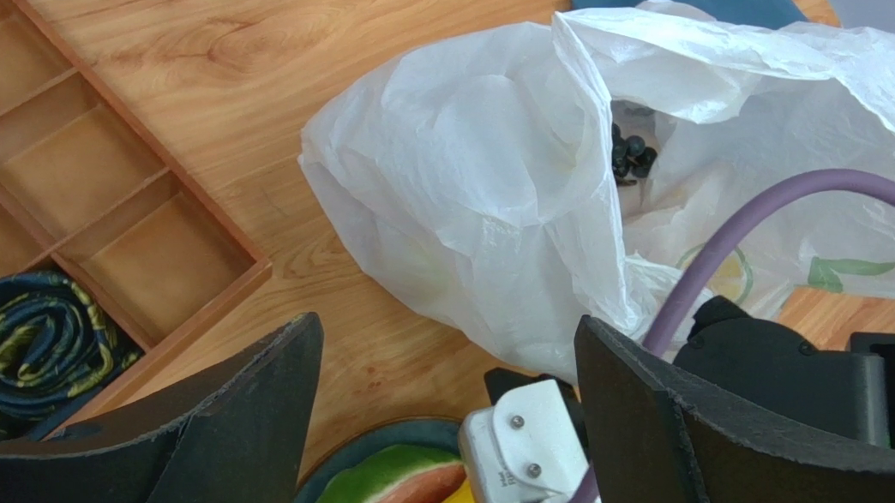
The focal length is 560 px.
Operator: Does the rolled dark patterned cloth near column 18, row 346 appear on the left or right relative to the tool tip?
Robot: The rolled dark patterned cloth near column 18, row 346 lies to the gripper's left.
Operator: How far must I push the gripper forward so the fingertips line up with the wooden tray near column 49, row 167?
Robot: The axial distance from the jaws to the wooden tray near column 49, row 167 is 20.4 cm.
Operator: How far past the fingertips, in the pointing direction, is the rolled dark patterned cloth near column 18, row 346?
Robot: In the gripper's forward direction, the gap from the tips to the rolled dark patterned cloth near column 18, row 346 measures 8.0 cm.
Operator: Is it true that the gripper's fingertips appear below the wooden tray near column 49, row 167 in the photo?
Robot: Yes.
